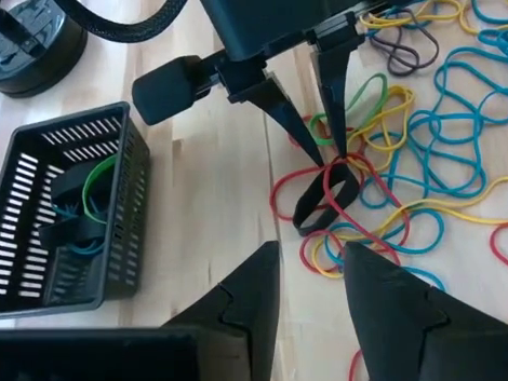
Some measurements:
Q: Could you tell me how far to the left or right the bin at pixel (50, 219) is from the fingers? A rough figure will do.
A: Just about 21 cm to the left.
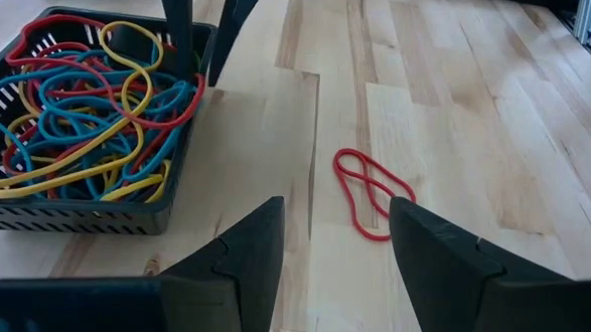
Q: Could you tell me how far to the left or right the bin at pixel (86, 121) is from the fingers? A rough figure will do.
A: Just about 12 cm to the left.
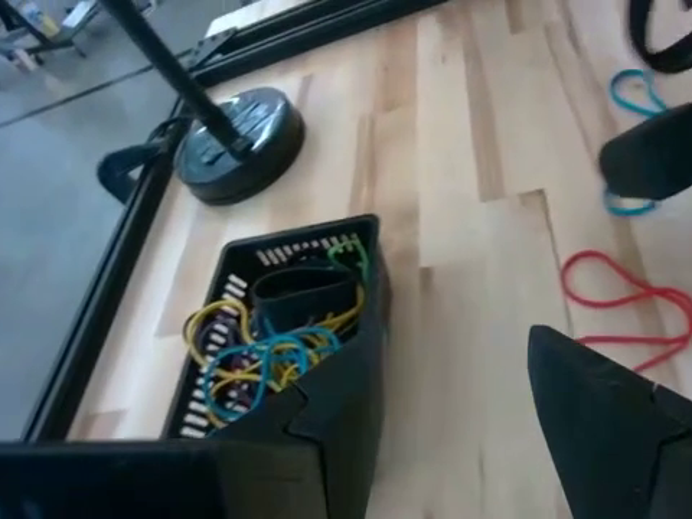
Q: Could you tell me how far to the left or right the small black ribbed bin at pixel (276, 339) is from the fingers? A rough figure will do.
A: Just about 9 cm to the left.
